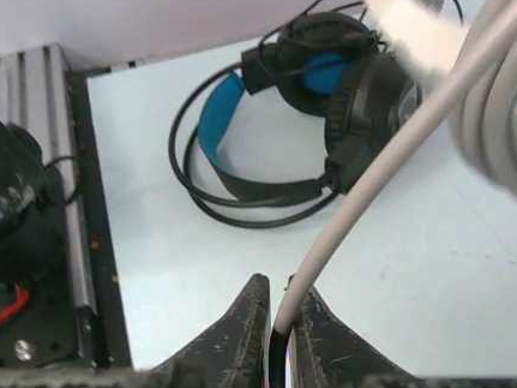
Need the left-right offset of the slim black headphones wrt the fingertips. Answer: Right by 1.8 inches.
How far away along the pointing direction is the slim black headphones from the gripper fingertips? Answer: ~12.6 inches.
